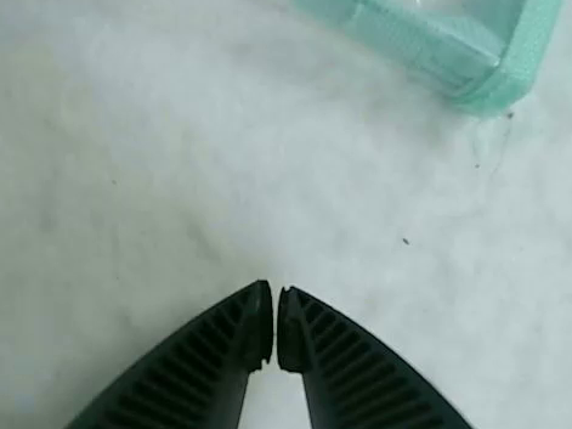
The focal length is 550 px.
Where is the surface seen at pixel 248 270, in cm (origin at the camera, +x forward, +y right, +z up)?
(16.8, -1.2, -1.7)

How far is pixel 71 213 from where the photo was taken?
0.536 feet

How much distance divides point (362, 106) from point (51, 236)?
10.3cm

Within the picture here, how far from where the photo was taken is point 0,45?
16.9cm

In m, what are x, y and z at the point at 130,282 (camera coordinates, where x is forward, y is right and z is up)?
(0.162, -0.045, -0.020)

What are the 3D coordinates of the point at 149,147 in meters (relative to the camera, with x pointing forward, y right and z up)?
(0.169, -0.041, 0.020)

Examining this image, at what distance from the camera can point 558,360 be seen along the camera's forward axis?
7.11 inches

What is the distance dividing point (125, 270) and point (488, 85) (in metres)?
0.124

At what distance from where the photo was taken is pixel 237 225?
0.555 feet

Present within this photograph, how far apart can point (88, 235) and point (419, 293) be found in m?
0.104

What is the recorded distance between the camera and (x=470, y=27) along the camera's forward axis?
16.7 centimetres

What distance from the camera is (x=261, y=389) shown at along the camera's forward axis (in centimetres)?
16.2

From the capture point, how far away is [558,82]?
7.61 inches

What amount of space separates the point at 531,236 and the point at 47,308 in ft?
0.510

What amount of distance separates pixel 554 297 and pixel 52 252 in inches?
6.36

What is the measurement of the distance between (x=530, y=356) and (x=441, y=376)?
0.107 feet

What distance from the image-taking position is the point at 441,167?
0.597 ft

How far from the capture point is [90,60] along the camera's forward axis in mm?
171
